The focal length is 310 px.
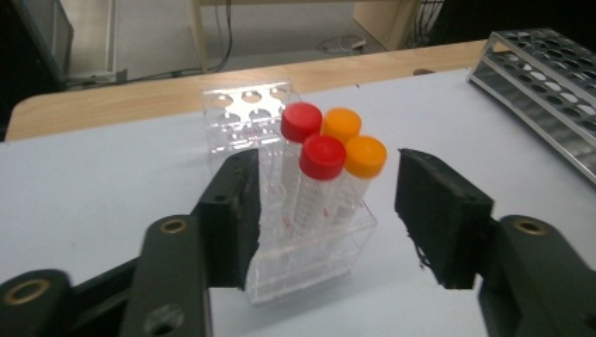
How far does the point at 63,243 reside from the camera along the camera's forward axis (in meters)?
0.226

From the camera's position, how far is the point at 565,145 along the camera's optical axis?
1.111ft

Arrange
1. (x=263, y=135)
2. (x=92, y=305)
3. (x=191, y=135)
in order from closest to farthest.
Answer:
(x=92, y=305), (x=263, y=135), (x=191, y=135)

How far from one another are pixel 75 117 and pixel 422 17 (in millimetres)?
1870

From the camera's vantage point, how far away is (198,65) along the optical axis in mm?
1605

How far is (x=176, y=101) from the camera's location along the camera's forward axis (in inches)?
14.86

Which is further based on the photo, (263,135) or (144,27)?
(144,27)

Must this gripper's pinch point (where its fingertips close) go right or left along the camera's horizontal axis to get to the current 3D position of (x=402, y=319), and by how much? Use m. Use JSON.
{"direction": "right", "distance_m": 0.065}

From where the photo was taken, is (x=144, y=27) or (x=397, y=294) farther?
(x=144, y=27)

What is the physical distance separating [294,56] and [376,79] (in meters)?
1.393

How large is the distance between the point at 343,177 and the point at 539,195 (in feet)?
0.878

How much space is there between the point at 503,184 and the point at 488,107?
0.458 ft

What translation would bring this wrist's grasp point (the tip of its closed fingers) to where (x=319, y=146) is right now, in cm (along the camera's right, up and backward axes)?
(0.0, 1.2, -2.9)

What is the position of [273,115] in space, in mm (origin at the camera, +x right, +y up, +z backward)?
(-19, 42, -242)

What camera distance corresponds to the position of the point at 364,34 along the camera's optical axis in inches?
81.00

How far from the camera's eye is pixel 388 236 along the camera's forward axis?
259mm

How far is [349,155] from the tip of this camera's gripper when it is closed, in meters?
0.043

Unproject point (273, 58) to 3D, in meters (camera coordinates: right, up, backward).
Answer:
(-0.137, 0.623, -1.719)

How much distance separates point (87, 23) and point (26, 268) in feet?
6.875

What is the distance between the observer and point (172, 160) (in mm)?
290

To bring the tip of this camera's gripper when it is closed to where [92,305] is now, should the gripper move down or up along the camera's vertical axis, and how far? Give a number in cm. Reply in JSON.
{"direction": "down", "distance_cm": 2.7}

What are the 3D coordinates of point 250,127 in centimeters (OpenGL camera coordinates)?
(-3.5, 3.1, -23.1)

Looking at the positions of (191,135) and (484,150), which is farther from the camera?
(484,150)

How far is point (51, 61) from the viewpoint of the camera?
1.148 m

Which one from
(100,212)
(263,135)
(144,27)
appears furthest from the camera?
(144,27)

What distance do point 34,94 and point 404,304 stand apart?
4.753 feet

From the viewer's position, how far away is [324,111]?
1.183 ft
